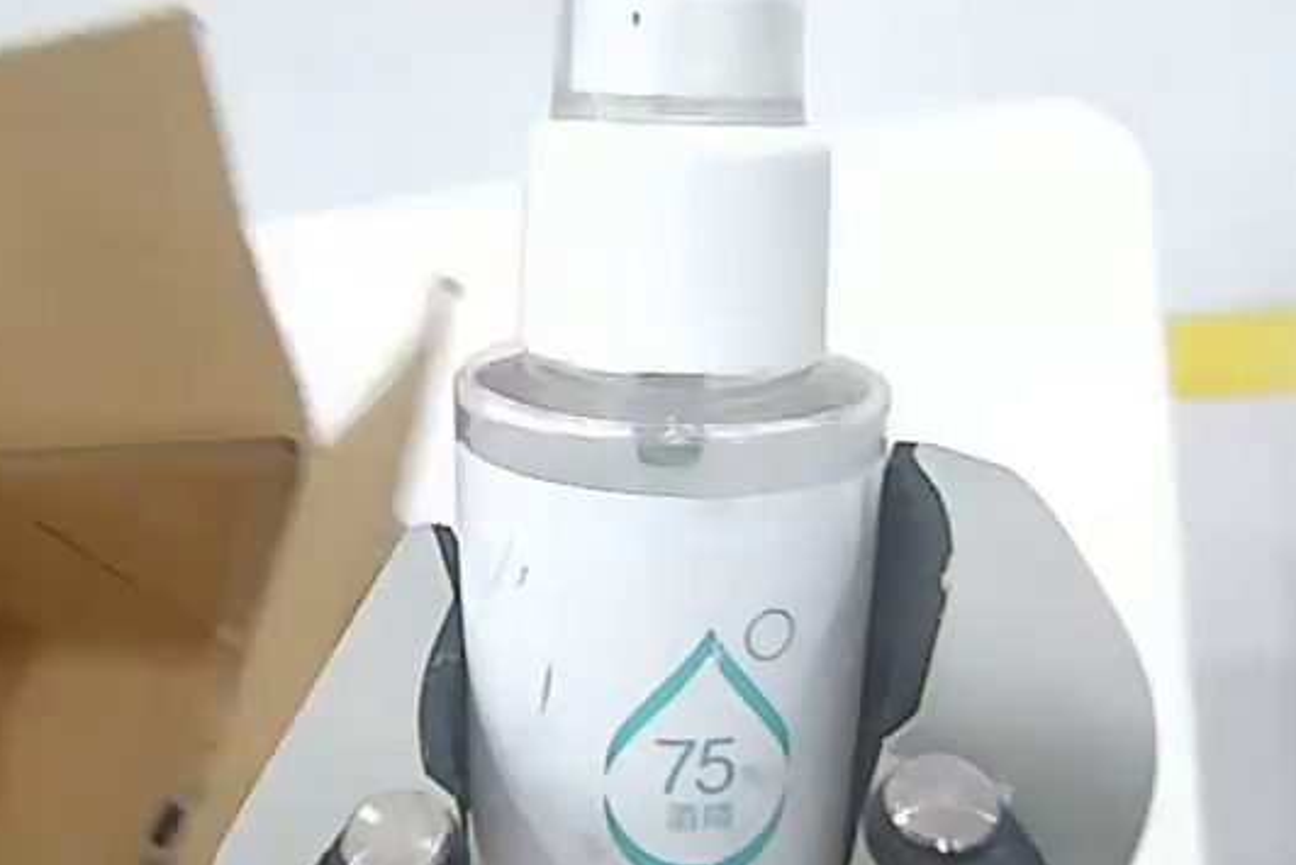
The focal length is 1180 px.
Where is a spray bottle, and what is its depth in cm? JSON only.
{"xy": [676, 461], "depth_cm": 9.5}
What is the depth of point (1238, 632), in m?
0.997
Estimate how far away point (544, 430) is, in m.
0.097
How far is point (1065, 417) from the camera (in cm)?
45.2
